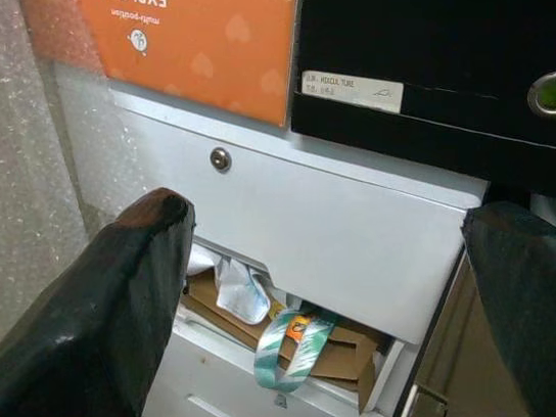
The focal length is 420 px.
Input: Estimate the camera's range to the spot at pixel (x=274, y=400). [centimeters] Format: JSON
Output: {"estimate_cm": 50.7}
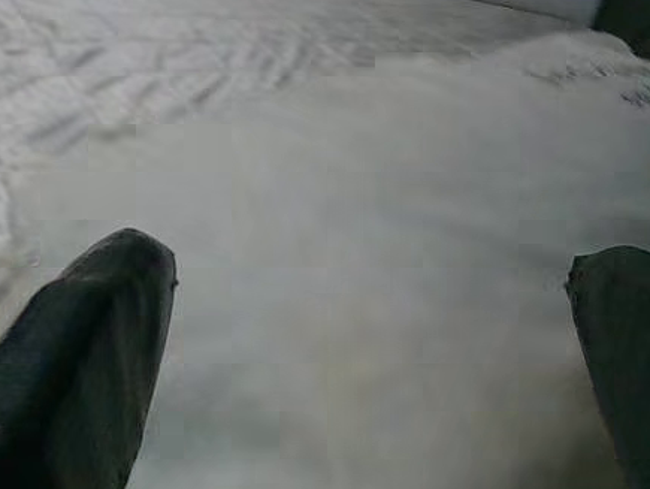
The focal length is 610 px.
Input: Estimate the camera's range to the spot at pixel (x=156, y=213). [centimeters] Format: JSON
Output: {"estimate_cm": 28.6}
